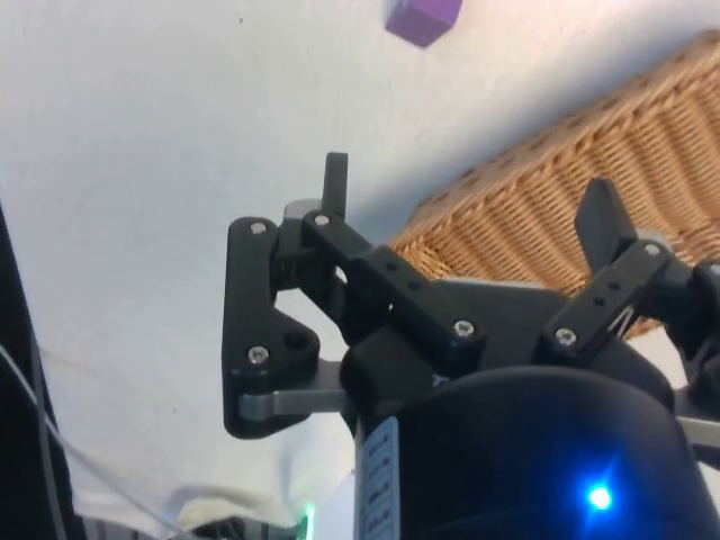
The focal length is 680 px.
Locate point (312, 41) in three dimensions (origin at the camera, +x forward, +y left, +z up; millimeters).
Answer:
(432, 31, 151)

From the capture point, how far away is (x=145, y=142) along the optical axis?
0.48 m

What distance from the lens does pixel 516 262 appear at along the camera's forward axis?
0.53m

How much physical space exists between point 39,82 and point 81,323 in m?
0.23

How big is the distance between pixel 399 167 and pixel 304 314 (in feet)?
0.56

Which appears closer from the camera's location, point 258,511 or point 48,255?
point 48,255

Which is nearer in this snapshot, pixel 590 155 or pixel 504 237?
pixel 590 155

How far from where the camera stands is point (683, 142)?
0.47 m

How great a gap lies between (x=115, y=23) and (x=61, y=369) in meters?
0.36

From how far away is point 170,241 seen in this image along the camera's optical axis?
0.54 meters

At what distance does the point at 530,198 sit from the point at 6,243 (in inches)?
16.09

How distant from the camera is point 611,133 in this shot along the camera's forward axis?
0.40 meters

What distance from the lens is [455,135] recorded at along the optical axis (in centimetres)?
47.5

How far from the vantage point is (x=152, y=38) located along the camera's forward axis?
43.4 centimetres

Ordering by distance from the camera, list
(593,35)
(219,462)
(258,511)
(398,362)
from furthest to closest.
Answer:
(258,511) > (219,462) > (593,35) > (398,362)

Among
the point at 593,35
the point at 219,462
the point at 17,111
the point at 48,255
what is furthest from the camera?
the point at 219,462

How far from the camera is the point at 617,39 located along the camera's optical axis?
42.9cm

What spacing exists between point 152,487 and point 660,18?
682 millimetres

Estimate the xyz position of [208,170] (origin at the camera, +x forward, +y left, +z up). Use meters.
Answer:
(0.498, 0.111, 0.081)

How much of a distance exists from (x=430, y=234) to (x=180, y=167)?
189 millimetres

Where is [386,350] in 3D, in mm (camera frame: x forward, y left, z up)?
(141, -5, -14)

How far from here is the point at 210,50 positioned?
43.7 centimetres

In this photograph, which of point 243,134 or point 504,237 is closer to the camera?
point 243,134
